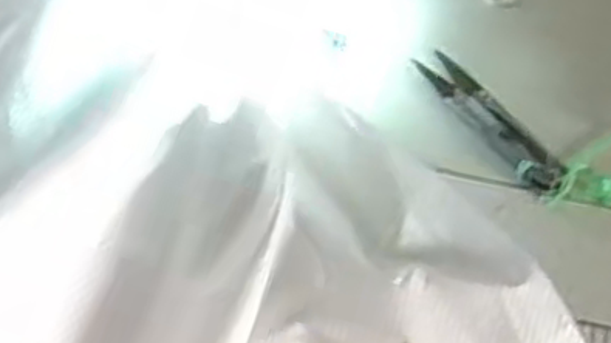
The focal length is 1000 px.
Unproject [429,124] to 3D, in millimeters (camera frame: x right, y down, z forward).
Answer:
(57, -22, 469)

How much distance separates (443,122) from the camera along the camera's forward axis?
471mm

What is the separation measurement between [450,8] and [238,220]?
196 millimetres

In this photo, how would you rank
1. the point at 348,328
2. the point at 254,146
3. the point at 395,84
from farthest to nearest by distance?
the point at 395,84 > the point at 254,146 > the point at 348,328

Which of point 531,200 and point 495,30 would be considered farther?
point 495,30

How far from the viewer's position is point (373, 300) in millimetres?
367

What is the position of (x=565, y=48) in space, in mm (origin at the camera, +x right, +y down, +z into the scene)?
(131, -62, 520)

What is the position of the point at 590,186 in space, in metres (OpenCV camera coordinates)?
(0.123, 0.007, 0.445)

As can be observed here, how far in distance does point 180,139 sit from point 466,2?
0.187m

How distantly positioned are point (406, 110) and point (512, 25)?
0.091 meters

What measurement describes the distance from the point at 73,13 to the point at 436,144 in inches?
7.05

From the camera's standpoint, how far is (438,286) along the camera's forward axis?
0.375 m

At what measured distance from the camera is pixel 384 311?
0.365 m

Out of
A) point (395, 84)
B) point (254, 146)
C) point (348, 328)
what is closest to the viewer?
point (348, 328)

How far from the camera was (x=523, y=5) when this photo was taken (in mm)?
538

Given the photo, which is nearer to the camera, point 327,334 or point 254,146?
point 327,334

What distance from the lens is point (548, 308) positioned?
0.382 meters

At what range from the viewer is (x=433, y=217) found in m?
0.399

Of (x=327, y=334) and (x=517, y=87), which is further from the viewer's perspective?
(x=517, y=87)

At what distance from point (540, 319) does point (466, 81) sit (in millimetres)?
153

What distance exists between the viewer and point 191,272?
0.388m

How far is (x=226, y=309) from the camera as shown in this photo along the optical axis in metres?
0.363

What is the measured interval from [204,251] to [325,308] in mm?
55
